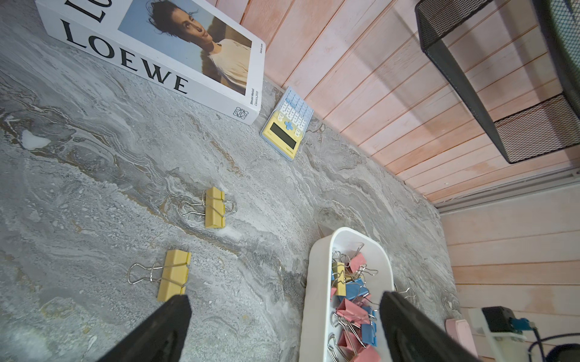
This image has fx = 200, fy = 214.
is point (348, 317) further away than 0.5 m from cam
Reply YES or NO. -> NO.
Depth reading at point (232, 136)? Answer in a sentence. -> The camera sees point (232, 136) at a depth of 0.344 m.
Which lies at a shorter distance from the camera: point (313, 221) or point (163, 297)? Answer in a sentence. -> Depth-wise, of point (313, 221) and point (163, 297), the nearer is point (163, 297).
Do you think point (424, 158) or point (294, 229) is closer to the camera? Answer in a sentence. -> Between point (424, 158) and point (294, 229), the one closer to the camera is point (294, 229).
